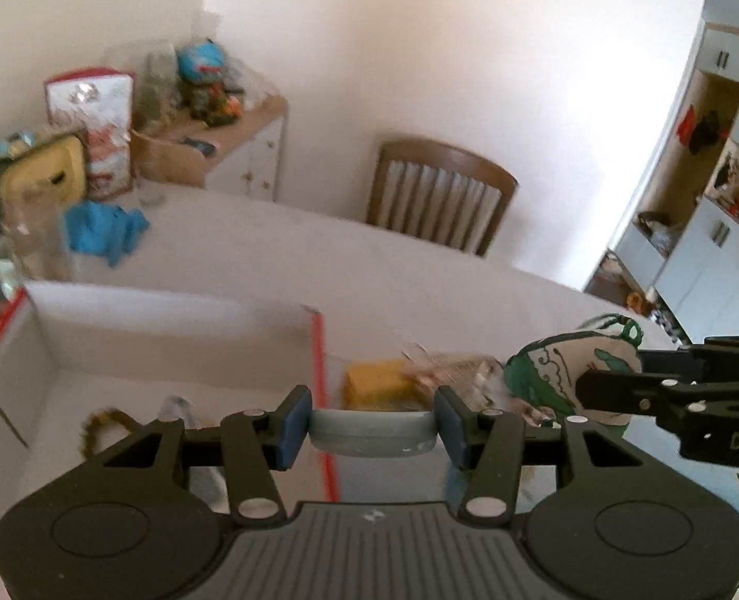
Prompt: Looking at this photo, what's the depth of pixel (265, 78)? Use centimetres.
Response: 105.1

Prompt: how far pixel (265, 78) from pixel (66, 126)
Use centimetres.
Response: 75.6

Prompt: What's the range from the camera to pixel (222, 187)? Use centimetres.
Response: 77.1

Prompt: For this image, determine the depth of pixel (72, 375). Use centimetres.
Response: 30.1

Prompt: Pixel (440, 353) closer than 20 cm to the lens? Reply YES or NO.
Response: NO

Prompt: Does pixel (66, 126) or pixel (229, 180) sit farther from the camera?
Response: pixel (229, 180)

Prompt: If you measured straight from pixel (229, 180) to pixel (440, 353) with a ruler, what would you get? Use centimetres.
Response: 61.6

